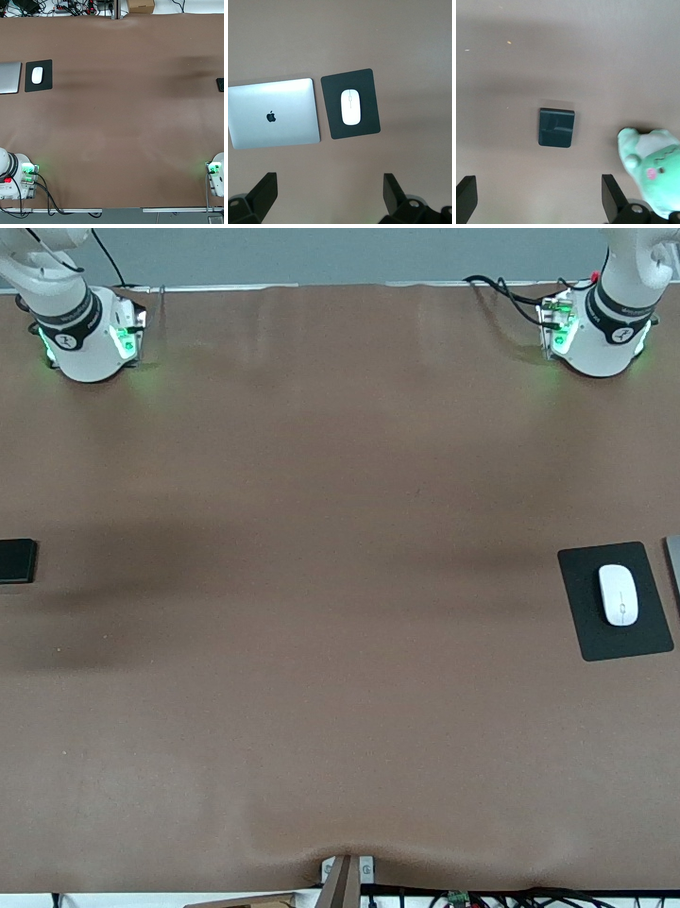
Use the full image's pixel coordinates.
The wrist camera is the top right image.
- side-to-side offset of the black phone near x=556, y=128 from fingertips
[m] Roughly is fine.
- Right by 0.02 meters.
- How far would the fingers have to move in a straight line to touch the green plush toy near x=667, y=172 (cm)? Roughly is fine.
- Approximately 22 centimeters.
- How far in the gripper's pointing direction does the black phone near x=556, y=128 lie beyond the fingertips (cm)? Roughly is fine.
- Approximately 28 centimeters.
